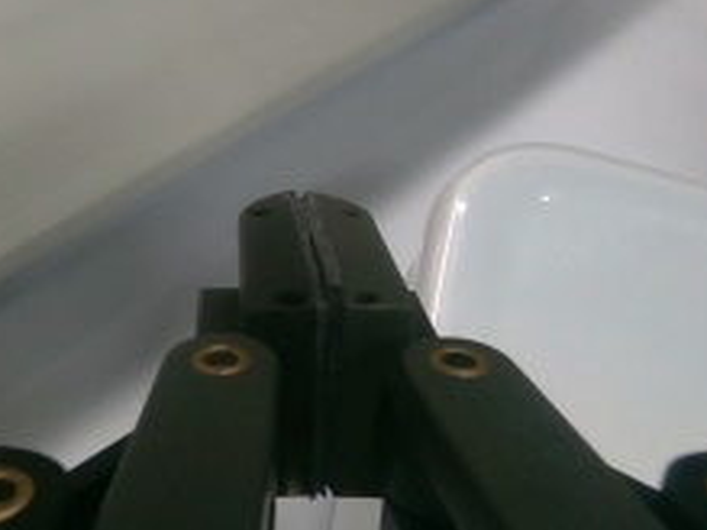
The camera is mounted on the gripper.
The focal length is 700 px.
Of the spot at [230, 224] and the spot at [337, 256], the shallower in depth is the spot at [337, 256].
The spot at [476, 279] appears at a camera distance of 21.2 cm.
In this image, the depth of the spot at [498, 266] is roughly 21.8 cm.
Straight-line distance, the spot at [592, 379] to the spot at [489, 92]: 10.9 cm.
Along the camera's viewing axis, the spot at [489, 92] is 25.9 cm out.
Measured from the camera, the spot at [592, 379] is 20.5 cm away.
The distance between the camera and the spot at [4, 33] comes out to 19.4 cm.
